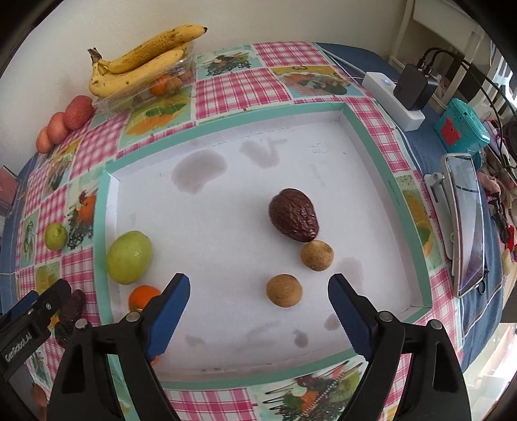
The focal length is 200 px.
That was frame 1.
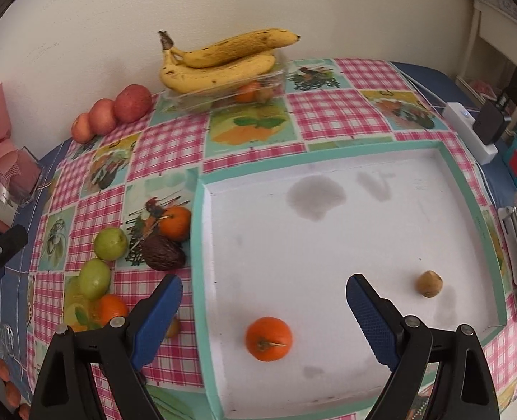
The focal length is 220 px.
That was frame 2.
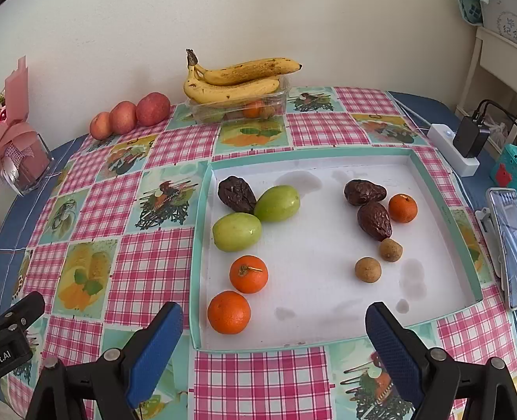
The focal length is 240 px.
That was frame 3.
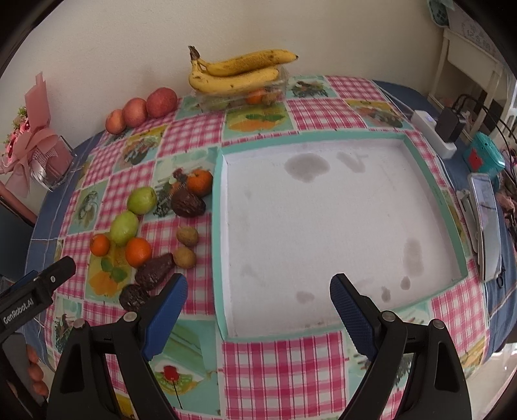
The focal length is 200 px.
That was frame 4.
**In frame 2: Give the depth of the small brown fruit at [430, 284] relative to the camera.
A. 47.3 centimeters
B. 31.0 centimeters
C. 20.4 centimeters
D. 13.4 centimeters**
D. 13.4 centimeters

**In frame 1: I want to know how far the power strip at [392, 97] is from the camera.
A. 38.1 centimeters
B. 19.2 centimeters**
B. 19.2 centimeters

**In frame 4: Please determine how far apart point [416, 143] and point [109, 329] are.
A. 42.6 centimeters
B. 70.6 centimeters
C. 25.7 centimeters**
A. 42.6 centimeters

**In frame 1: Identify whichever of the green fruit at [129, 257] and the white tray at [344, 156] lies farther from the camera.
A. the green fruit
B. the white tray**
B. the white tray

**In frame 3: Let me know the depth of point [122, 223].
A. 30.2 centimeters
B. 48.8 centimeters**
A. 30.2 centimeters

